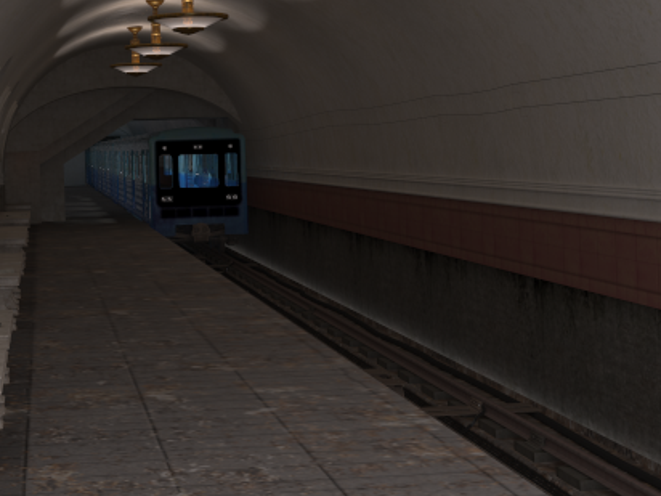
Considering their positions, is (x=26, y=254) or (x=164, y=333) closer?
(x=164, y=333)

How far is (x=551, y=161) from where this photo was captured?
1351 cm

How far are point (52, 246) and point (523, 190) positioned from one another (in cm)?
1248

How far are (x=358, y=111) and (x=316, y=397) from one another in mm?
11523

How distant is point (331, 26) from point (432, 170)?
2689mm

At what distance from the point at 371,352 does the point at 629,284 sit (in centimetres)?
642

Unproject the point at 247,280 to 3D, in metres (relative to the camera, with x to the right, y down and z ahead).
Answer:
(-1.63, 0.63, 28.05)

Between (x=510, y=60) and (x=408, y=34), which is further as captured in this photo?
(x=408, y=34)

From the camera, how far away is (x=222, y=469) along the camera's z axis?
291 inches

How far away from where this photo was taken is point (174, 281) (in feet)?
58.0

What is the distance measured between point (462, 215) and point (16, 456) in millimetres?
9392

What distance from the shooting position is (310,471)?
7352 mm

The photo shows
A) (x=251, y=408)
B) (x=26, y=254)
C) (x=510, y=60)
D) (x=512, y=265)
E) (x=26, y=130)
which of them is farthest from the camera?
(x=26, y=130)

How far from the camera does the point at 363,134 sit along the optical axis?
2074 centimetres

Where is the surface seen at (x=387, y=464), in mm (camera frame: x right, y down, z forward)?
(280, 1100, 7488)

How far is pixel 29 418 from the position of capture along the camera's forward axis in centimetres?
883

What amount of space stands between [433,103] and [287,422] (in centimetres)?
872

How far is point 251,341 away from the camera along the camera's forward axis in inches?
480

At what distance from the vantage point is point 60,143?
3281 centimetres

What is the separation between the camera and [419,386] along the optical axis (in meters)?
16.0

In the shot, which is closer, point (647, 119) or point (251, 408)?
point (251, 408)

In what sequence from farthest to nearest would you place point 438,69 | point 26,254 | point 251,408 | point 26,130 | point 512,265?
point 26,130 > point 26,254 > point 438,69 > point 512,265 > point 251,408

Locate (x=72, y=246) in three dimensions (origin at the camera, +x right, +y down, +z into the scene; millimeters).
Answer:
(-4483, -12, 24611)
